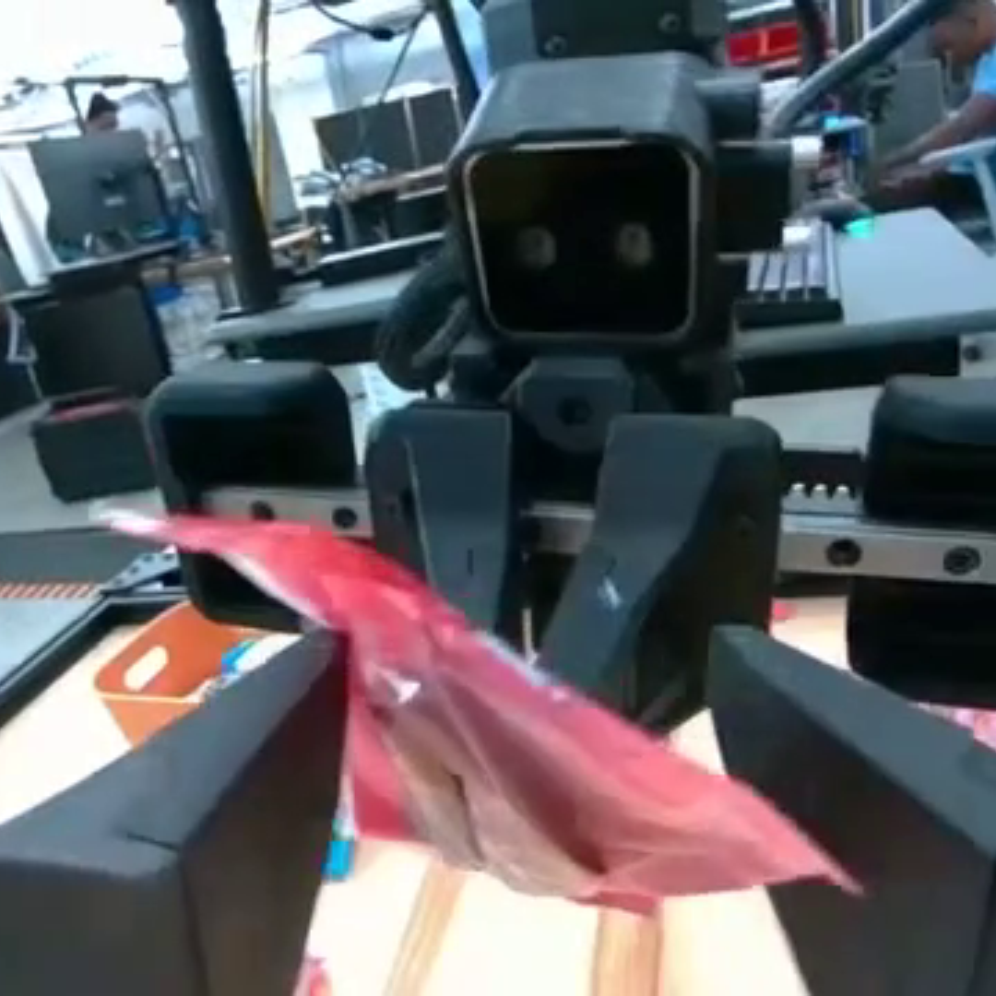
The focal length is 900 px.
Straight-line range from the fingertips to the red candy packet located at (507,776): 2 centimeters.
